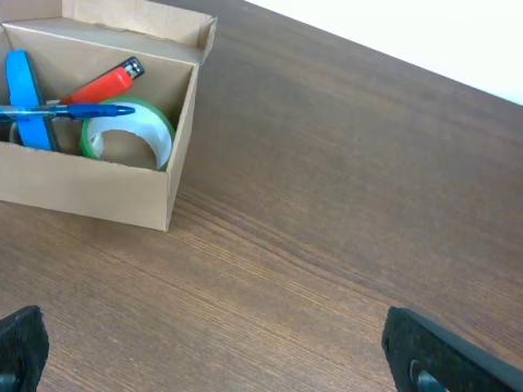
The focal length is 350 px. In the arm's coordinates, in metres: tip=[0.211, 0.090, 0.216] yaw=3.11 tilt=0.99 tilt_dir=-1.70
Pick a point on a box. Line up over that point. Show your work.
Box: pixel (80, 34)
Going straight down, the gripper lands at: (177, 384)
Offset right in the image: about -0.125 m
Offset up in the image: about 0.304 m
Image right, in the arm's axes = (cos(yaw), sin(yaw)) = (cos(3.11), sin(3.11)) = (-1.000, 0.032)
Image up, in the arm's axes = (-sin(yaw), cos(yaw)) = (-0.032, -1.000)
Move = offset right * image right + offset up * image up = -0.125 * (-1.000, 0.032) + 0.304 * (-0.032, -1.000) = (0.115, -0.308) m
New position = tip + move = (0.211, 0.090) + (0.115, -0.308) = (0.326, -0.218) m
Length of the move = sqrt(0.115^2 + (-0.308)^2) = 0.329 m
Already lined up (within 0.02 m)? 0.329 >= 0.02, so no
